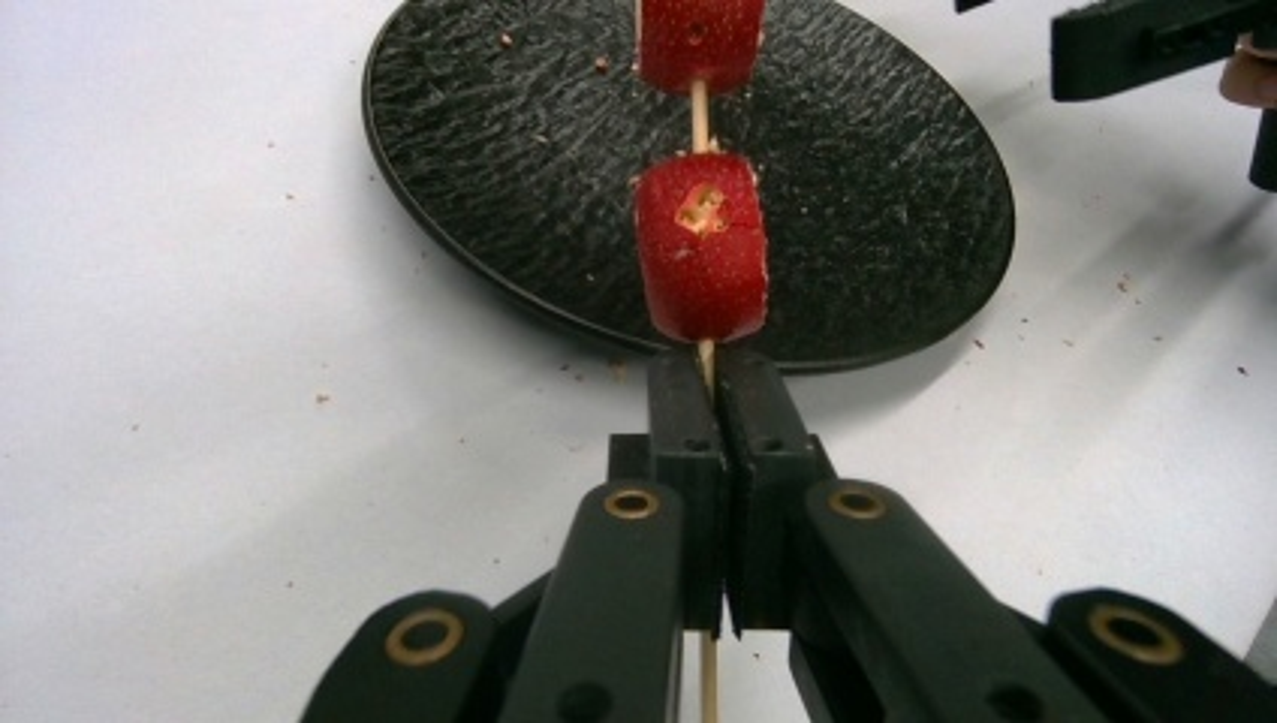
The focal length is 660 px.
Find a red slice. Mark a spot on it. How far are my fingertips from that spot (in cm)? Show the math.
Where the fingertips would meet: pixel (694, 405), depth ≈ 11.4 cm
Red slice: pixel (697, 215), depth ≈ 8.9 cm
Forward = object depth - fingertip depth = 8.9 - 11.4 = -2.5 cm
Right of the fingertips ≈ -0.2 cm
Down from the fingertips ≈ -2.7 cm
Straight-line distance = √(forward² + right² + down²) = √((-2.5)² + (-0.2)² + (-2.7)²) = 3.7 cm
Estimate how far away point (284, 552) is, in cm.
13.2
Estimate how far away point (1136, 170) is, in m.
0.28
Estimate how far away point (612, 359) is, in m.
0.17
